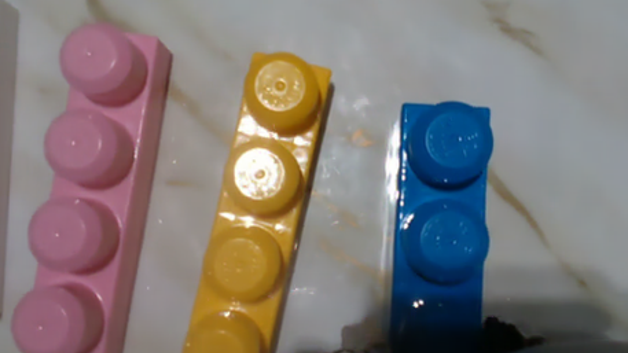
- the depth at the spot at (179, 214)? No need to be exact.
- 0.26 meters from the camera.
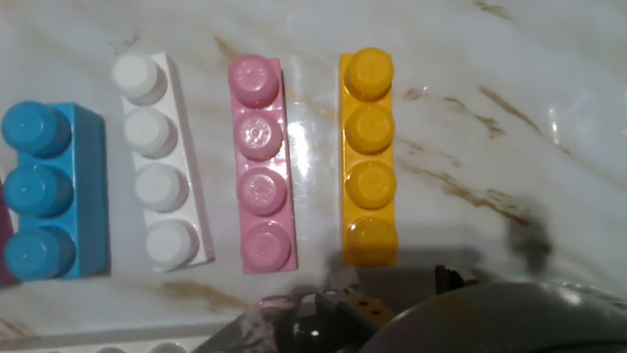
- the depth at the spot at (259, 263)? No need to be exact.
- 0.24 meters from the camera.
